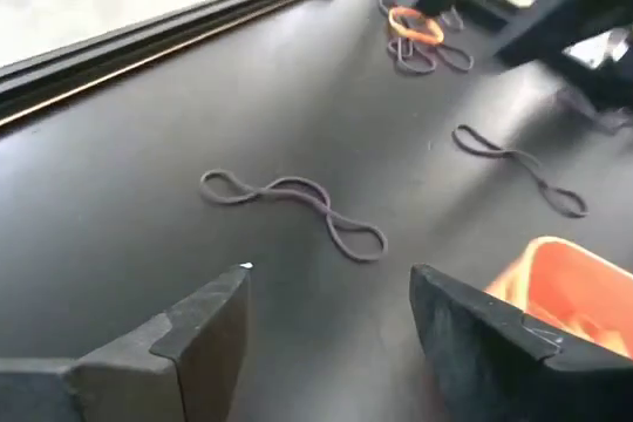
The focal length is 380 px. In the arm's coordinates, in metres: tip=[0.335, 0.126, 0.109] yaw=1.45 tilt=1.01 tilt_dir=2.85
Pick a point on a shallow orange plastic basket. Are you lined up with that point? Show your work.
Shallow orange plastic basket: at (564, 285)
Spot straight below the gripper: (263, 376)
Offset right in the picture ≈ 0.184 m
Offset up in the picture ≈ 0.057 m
Picture right, in the arm's axes = (cos(yaw), sin(yaw)) = (cos(1.45), sin(1.45)) = (0.121, 0.993)
Picture up, in the arm's axes = (-sin(yaw), cos(yaw)) = (-0.993, 0.121)
Move = offset right × picture right + offset up × picture up = 0.184 × (0.121, 0.993) + 0.057 × (-0.993, 0.121) = (-0.034, 0.190) m
Goal = tip + move = (0.335, 0.126) + (-0.034, 0.190) = (0.301, 0.316) m
Distance to move = √((-0.034)² + 0.190²) = 0.193 m
Lined up (within 0.02 m)? 0.193 ≥ 0.02, so no
